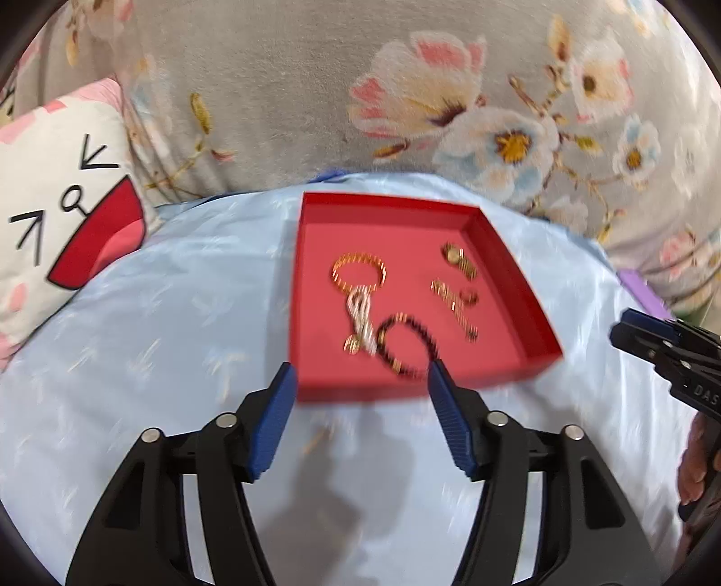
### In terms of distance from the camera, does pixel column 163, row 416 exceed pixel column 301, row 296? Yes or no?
No

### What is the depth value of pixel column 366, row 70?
272 mm.

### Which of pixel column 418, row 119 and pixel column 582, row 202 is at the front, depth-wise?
Pixel column 418, row 119 is closest.

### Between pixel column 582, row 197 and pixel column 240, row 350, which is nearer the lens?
I'd say pixel column 240, row 350.

